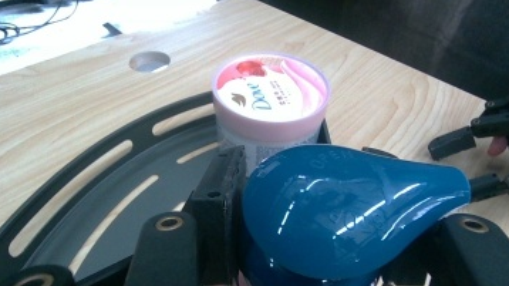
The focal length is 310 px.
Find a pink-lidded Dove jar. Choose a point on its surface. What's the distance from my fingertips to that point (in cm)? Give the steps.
Where the fingertips would meet: pixel (300, 183), depth ≈ 11.4 cm
Pink-lidded Dove jar: pixel (269, 87), depth ≈ 24.8 cm
Ahead = object depth - fingertip depth = 24.8 - 11.4 = 13.4 cm
Right of the fingertips ≈ -1.4 cm
Down from the fingertips ≈ -6.8 cm
Straight-line distance = √(ahead² + right² + down²) = √(13.4² + (-1.4)² + (-6.8)²) = 15.1 cm
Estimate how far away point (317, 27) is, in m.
0.488
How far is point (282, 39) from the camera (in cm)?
45.5
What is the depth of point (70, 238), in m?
0.223
